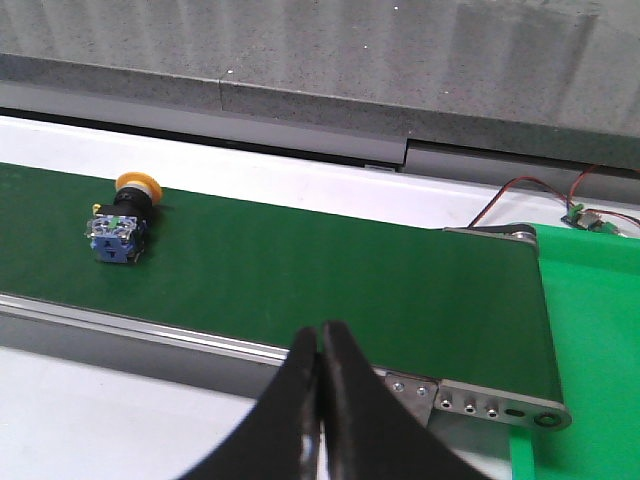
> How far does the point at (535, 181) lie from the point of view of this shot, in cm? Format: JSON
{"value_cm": 54.0}
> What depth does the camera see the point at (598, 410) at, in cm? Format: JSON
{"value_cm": 35.5}
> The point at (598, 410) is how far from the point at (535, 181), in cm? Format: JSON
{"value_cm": 26.2}
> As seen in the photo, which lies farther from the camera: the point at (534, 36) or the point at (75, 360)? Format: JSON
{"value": "point at (534, 36)"}
